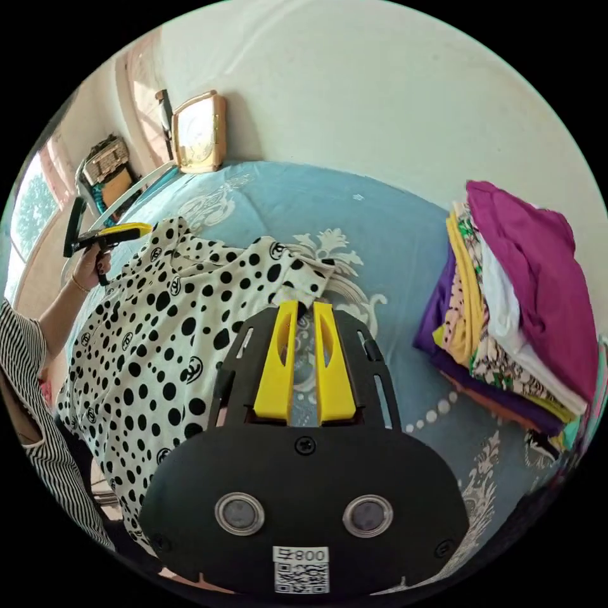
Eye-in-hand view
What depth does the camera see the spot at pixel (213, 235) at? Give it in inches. Around 11.8 in.
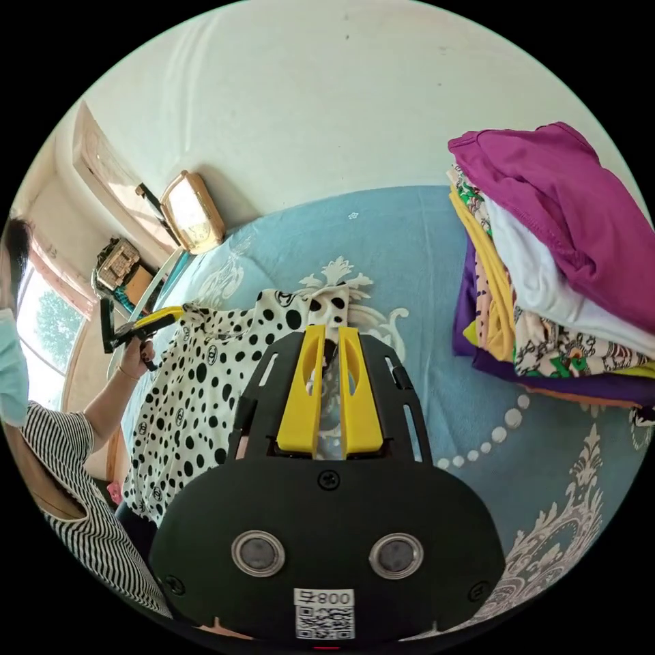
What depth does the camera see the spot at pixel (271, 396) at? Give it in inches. Around 2.9 in.
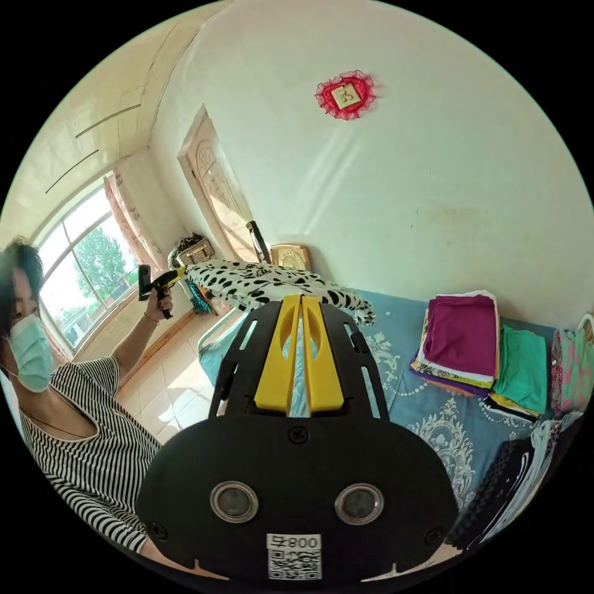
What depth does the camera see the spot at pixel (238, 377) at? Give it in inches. Around 2.6 in.
